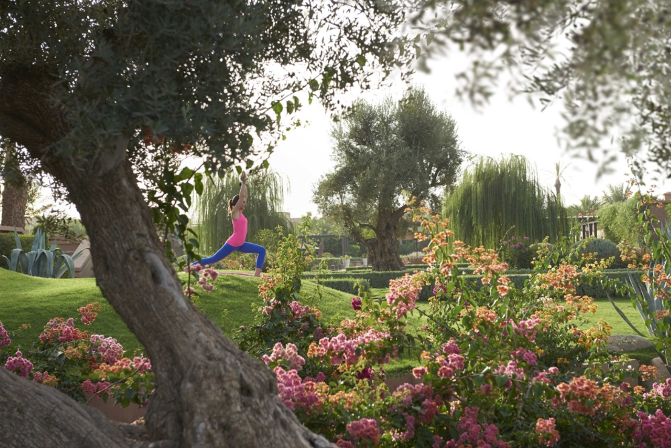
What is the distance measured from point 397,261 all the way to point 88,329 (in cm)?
1601

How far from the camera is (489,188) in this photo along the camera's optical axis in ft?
69.1

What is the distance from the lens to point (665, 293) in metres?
4.99

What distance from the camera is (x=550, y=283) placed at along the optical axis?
17.5 ft

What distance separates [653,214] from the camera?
18.0ft

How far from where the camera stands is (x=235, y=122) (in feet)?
8.61

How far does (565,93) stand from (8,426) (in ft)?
8.44

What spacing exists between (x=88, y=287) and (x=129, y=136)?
690 centimetres

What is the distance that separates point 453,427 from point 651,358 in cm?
449

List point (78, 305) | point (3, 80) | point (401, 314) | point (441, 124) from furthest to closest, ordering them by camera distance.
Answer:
point (441, 124) > point (78, 305) > point (401, 314) > point (3, 80)

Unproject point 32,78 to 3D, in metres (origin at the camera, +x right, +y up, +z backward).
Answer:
(-1.59, 0.76, -3.13)

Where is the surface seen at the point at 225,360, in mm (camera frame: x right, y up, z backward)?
(-494, -609, -2668)

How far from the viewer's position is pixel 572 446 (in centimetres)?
379

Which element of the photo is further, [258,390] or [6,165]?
[6,165]

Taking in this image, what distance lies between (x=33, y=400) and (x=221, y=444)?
916 millimetres

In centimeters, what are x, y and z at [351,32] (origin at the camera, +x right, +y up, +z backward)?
(9, 111, -346)

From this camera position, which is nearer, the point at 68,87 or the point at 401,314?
the point at 68,87

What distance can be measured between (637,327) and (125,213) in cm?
890

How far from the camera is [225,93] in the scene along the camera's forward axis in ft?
8.84

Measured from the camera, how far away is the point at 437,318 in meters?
5.02

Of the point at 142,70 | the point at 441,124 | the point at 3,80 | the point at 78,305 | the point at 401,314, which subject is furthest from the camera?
the point at 441,124

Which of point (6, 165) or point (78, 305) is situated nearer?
point (6, 165)

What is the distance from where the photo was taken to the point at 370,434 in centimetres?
303
